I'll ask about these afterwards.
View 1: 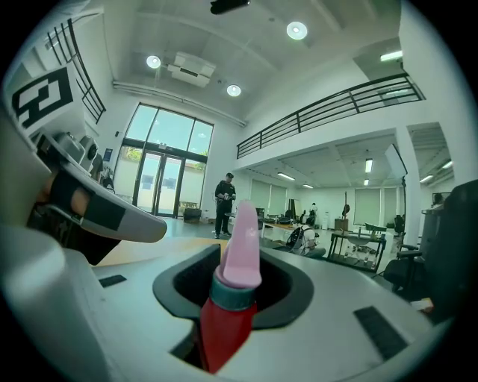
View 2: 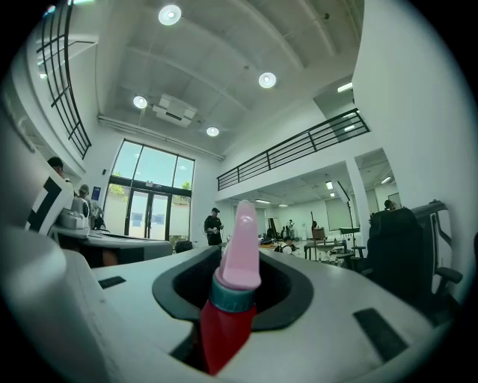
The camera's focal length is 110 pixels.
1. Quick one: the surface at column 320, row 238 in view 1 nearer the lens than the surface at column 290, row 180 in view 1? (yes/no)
yes
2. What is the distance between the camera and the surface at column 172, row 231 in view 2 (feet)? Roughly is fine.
13
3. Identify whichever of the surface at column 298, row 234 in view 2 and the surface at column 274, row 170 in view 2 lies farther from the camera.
surface at column 298, row 234 in view 2
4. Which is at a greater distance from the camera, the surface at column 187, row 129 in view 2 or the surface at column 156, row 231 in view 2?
surface at column 187, row 129 in view 2
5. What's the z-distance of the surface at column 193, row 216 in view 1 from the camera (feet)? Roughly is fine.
12
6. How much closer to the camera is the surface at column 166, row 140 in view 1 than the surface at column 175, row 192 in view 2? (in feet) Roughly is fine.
2
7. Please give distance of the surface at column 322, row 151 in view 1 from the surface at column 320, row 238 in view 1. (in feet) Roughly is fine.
11
